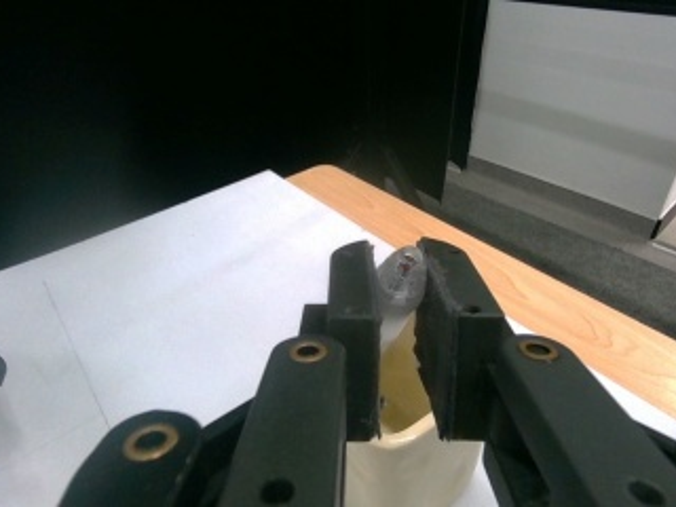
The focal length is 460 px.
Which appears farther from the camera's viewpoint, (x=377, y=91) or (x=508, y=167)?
(x=508, y=167)

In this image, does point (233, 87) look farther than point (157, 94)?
Yes

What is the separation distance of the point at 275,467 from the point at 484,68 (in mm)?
1874

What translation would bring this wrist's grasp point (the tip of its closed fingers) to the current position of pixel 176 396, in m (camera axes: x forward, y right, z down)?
(0.236, -0.134, 0.101)

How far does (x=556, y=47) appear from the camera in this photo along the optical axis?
57.44 inches

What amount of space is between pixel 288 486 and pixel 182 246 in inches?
19.17

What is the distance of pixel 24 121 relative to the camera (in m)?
0.670

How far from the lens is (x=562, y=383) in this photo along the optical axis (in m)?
0.062

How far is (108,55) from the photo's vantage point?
0.718 metres

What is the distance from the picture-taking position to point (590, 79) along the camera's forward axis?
1.421 meters

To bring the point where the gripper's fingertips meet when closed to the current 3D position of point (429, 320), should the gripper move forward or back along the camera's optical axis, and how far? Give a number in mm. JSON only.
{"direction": "back", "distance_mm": 22}

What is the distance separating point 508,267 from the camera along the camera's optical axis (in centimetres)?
47.3

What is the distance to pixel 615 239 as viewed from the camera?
4.931 ft

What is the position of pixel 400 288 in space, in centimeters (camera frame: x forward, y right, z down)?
(9.6, 1.3, 0.7)

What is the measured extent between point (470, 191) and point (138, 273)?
60.72 inches

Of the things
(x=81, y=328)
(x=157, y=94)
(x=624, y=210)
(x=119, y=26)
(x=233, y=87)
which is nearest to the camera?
(x=81, y=328)

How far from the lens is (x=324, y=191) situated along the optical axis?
623 millimetres

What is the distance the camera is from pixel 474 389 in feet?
0.255

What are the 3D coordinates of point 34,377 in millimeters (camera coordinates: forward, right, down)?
(371, -240, 98)

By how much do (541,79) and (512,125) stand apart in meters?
0.206

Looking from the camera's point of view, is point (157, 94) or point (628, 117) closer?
point (157, 94)

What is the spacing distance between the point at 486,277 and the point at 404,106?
1.000 metres

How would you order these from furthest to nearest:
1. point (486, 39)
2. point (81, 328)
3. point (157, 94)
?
point (486, 39), point (157, 94), point (81, 328)

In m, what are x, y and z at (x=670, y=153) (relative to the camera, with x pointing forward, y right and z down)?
(1.343, 1.008, -0.304)

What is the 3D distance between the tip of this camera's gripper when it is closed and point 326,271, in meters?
0.346

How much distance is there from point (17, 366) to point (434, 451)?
35.1cm

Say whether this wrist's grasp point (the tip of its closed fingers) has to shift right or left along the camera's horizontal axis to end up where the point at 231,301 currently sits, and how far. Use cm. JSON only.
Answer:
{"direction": "left", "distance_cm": 11.1}
